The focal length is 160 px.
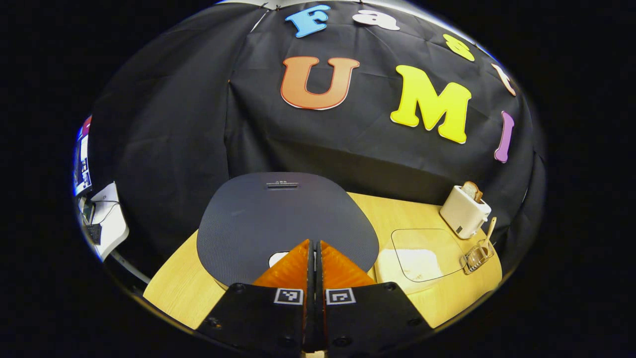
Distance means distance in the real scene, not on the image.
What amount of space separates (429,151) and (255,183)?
0.579 metres

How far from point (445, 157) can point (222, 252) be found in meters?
0.691

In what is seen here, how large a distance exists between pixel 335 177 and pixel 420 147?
1.200 feet

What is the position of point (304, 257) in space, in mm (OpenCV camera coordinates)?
(-10, 69, 111)

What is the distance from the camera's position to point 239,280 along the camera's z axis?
94 mm

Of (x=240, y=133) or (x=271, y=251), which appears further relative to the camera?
(x=240, y=133)

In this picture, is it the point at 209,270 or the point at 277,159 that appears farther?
the point at 277,159

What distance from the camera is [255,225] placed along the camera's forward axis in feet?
0.510

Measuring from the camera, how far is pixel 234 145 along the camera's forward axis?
0.677 metres

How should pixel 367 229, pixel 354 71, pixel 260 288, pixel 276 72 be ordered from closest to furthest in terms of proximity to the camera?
pixel 260 288
pixel 367 229
pixel 354 71
pixel 276 72

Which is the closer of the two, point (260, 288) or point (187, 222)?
point (260, 288)

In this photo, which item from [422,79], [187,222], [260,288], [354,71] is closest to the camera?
[260,288]

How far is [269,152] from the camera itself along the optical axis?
2.159ft

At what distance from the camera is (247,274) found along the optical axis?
10.1 cm

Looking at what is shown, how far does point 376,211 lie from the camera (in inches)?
20.65

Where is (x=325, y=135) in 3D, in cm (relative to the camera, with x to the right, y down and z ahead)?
(3.2, -18.8, 56.2)

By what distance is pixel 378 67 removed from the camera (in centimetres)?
41.0

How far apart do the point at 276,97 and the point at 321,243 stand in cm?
63.8

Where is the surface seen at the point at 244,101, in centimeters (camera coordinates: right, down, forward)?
(-32.9, -40.7, 57.1)

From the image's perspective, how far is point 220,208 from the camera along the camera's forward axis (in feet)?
0.555

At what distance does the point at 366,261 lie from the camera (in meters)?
0.129

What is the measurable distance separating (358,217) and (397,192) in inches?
19.85

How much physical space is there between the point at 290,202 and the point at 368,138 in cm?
44.1
